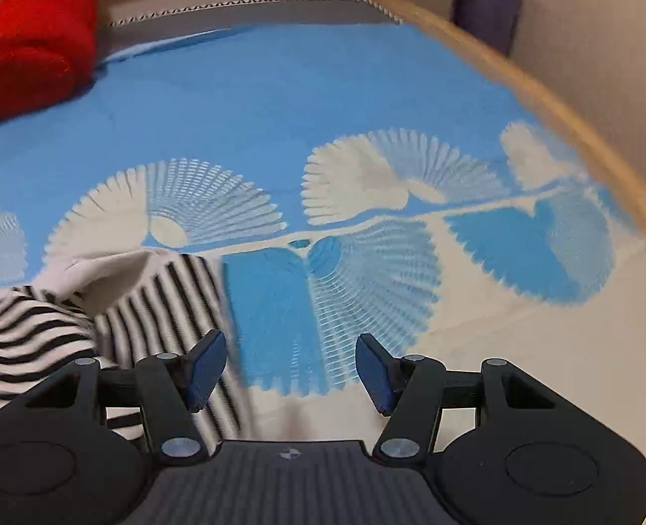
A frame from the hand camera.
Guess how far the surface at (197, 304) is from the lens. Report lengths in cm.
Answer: 27.9
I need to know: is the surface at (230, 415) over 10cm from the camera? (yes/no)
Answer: Yes
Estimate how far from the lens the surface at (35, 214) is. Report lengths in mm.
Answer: 361
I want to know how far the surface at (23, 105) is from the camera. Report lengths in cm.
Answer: 49.4
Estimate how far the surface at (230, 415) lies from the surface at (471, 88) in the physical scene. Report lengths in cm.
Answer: 65.7
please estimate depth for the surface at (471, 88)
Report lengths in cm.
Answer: 60.0
